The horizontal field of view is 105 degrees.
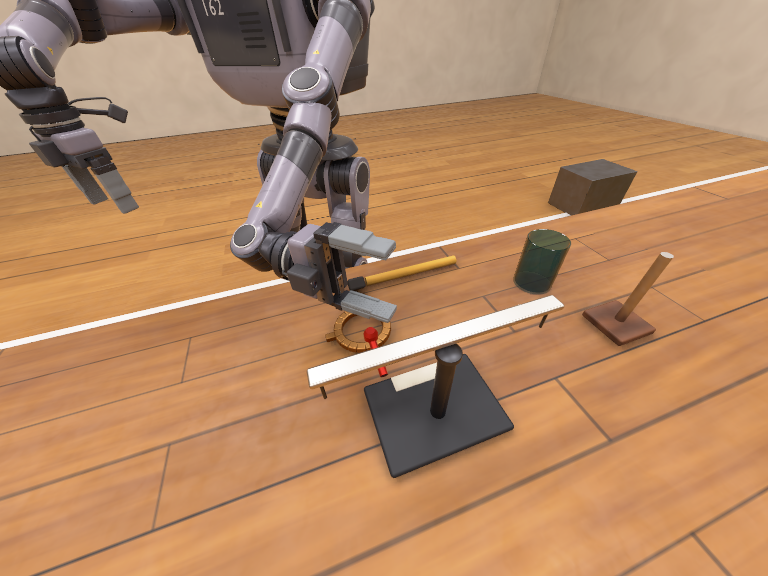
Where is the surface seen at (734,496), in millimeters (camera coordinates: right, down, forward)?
(407, 242, 340)

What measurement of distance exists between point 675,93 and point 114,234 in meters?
6.778

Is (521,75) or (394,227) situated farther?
(521,75)

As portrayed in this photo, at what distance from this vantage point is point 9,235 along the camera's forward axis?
2395 mm

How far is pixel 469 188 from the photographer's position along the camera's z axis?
2734mm

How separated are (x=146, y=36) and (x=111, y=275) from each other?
4.012 meters

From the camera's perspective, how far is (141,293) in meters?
1.788

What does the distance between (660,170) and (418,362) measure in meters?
3.797

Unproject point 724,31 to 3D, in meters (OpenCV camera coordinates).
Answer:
(4.044, -3.046, 3.474)

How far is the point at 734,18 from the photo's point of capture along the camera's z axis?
11.084 feet

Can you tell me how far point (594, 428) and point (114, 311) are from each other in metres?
2.238

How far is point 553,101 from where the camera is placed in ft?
17.760

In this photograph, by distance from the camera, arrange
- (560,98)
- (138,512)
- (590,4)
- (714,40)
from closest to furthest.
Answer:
(138,512), (714,40), (590,4), (560,98)

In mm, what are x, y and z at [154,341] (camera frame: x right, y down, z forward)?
(-428, 100, 546)

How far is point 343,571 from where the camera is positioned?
305 mm

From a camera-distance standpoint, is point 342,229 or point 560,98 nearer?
point 342,229

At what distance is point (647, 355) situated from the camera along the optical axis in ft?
1.587

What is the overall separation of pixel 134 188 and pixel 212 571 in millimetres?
3884

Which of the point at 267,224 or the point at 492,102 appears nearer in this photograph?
the point at 267,224

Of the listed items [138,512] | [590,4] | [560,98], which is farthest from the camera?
[560,98]

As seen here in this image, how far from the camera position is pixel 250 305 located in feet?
1.995

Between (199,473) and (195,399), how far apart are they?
0.116 m

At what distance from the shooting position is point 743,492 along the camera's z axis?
342 mm
